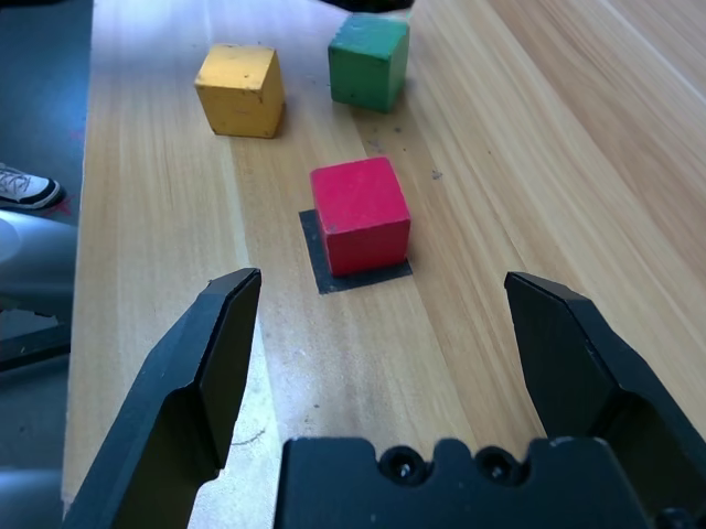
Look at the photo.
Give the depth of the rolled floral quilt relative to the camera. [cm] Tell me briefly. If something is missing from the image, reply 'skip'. skip
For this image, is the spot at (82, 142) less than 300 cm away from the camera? yes
